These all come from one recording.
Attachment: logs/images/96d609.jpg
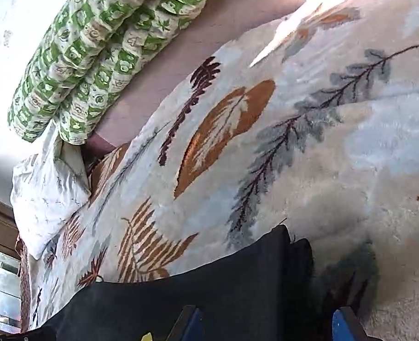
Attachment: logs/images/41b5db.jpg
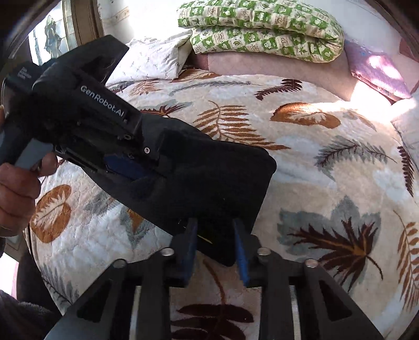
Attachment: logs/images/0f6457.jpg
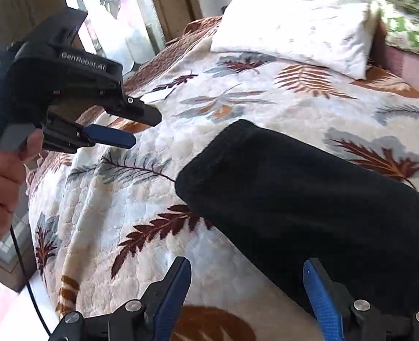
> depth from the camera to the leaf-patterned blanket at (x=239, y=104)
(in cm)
About 35.0cm.
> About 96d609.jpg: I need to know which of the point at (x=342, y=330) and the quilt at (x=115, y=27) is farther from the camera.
The quilt at (x=115, y=27).
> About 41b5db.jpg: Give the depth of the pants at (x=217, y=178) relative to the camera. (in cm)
About 14.5cm.
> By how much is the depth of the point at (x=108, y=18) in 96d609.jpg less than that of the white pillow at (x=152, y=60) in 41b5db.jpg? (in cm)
6.2cm.
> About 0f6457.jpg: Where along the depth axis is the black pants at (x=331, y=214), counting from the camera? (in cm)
About 15.8cm.
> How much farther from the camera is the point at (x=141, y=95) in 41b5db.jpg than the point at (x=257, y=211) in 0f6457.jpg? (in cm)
21.7cm.
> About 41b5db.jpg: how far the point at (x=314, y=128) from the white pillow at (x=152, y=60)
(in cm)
About 55.2cm.
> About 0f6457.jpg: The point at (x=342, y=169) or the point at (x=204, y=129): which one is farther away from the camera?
The point at (x=204, y=129).
